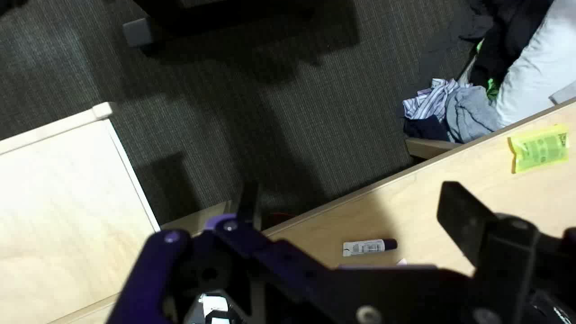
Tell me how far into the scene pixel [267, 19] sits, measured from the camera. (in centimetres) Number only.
118.5

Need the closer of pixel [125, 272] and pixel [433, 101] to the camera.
pixel [125, 272]

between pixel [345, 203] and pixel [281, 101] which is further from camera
pixel [281, 101]

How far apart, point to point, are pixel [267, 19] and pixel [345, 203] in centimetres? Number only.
91.4

